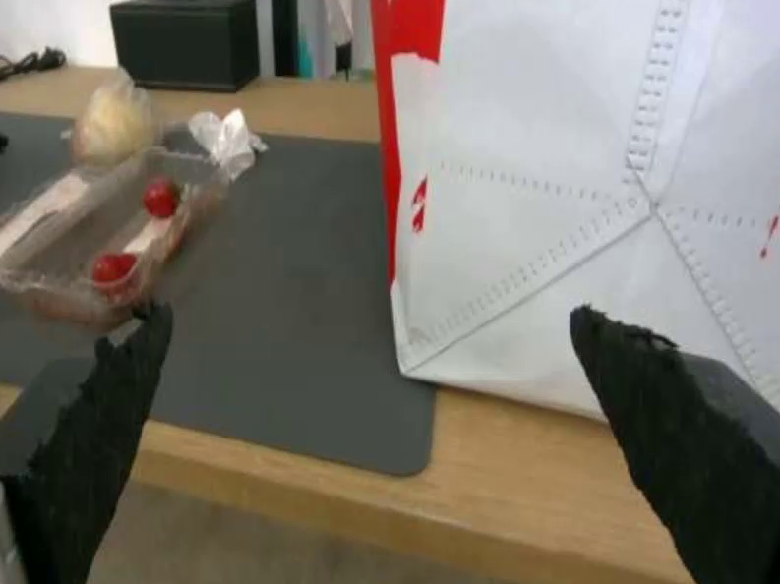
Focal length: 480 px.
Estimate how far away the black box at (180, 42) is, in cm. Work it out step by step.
True size ≈ 22.7 cm
Edges: (115, 42), (256, 44)
Apparent size = √((256 - 115)² + (44 - 42)²) = 141 px
Distance = focal length × true size / apparent size = 480 × 22.7 / 141 = 77.3 cm
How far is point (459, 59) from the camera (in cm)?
21.8
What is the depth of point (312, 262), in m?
0.389
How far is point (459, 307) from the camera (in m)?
0.258
